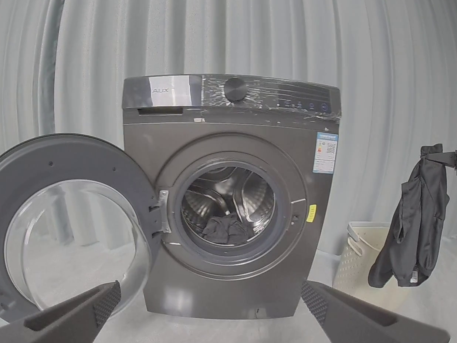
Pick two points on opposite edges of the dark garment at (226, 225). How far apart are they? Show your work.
Actual size: about 10.9 cm
Edges: (226, 215), (226, 244)
Size in the image = 244 - 215 = 29 px
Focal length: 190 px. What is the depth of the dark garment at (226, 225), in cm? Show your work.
Depth = focal length * actual size / size in the image = 190 * 10.9 / 29 = 71.4 cm
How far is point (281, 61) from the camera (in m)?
0.81
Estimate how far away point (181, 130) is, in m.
0.48
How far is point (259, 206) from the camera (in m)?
0.83
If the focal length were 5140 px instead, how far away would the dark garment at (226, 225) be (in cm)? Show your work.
Depth = focal length * actual size / size in the image = 5140 * 10.9 / 29 = 1931.9 cm
